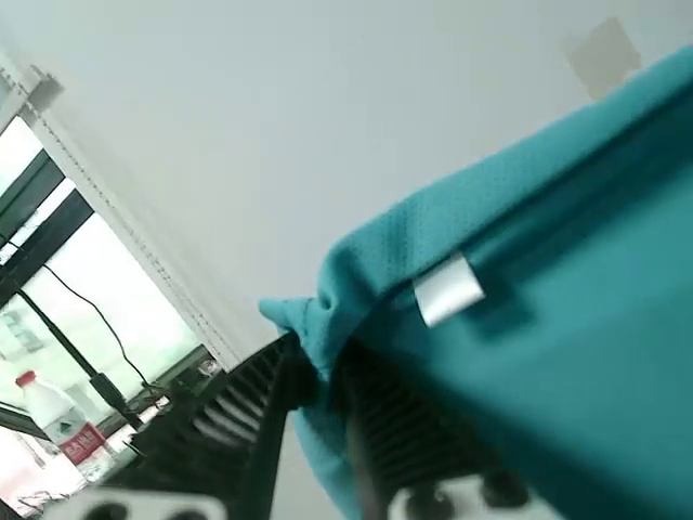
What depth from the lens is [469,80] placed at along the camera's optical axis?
56.2 cm

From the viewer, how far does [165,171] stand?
643mm

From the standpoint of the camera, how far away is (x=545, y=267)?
0.126m

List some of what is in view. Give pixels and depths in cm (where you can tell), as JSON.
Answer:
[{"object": "water bottle", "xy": [60, 423]}, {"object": "teal shirt", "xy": [541, 325], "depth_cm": 12.6}, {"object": "small white tag", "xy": [447, 290]}, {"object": "window", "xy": [68, 278]}]

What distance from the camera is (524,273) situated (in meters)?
0.126

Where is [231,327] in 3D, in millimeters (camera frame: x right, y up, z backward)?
(-160, -93, -686)

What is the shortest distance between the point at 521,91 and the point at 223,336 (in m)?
0.495

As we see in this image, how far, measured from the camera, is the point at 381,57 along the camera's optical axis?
570mm

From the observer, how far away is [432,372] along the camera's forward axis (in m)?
0.131

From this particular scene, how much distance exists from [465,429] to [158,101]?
0.632 metres

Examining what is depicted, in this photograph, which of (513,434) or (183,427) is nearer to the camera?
(183,427)

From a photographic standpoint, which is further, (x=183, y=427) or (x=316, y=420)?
(x=316, y=420)

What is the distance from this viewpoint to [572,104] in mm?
551

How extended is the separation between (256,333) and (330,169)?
249mm

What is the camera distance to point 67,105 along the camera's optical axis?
63.8 cm

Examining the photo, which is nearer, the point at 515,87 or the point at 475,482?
the point at 475,482

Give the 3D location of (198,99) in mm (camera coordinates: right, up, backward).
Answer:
(-183, 203, -613)

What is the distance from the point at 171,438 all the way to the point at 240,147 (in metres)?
0.569
